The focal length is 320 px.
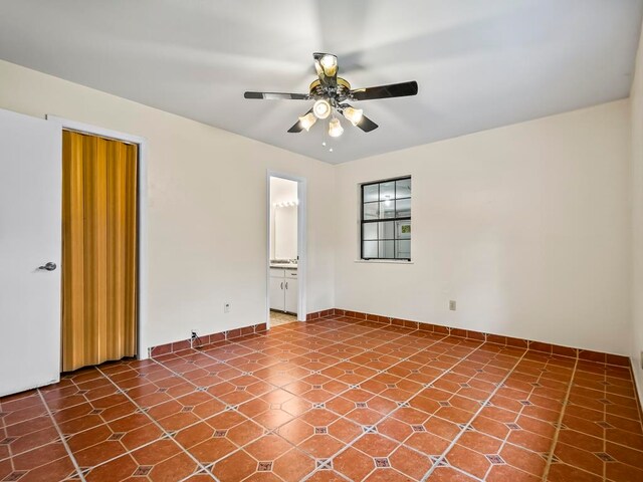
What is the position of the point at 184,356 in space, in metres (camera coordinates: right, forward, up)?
(-1.41, 3.30, -1.20)

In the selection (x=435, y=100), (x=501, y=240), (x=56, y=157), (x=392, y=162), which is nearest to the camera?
(x=56, y=157)

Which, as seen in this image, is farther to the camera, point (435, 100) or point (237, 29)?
point (435, 100)

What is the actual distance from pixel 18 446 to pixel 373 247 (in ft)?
14.2

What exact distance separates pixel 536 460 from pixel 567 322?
217cm

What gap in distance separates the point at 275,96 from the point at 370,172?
2805mm

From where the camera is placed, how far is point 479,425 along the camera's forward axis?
2.03 m

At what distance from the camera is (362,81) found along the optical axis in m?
2.72

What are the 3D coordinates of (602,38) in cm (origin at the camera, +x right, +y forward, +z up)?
(190, 217, 137)

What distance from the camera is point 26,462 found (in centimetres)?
166

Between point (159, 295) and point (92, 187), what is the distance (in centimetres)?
120

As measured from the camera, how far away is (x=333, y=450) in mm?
1771

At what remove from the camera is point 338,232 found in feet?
17.7

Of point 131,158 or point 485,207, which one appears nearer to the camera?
point 131,158

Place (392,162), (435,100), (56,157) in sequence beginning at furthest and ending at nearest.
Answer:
(392,162)
(435,100)
(56,157)

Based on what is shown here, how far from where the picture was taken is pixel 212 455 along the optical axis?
1716 millimetres

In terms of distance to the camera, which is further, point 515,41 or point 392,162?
point 392,162

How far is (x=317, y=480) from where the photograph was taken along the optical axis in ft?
5.06

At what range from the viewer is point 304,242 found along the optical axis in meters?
4.88

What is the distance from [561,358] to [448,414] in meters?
1.93

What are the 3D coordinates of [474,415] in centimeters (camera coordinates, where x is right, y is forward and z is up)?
(103, 214, -117)

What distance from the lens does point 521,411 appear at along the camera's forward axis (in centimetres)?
220

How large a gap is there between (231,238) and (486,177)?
3.19 metres
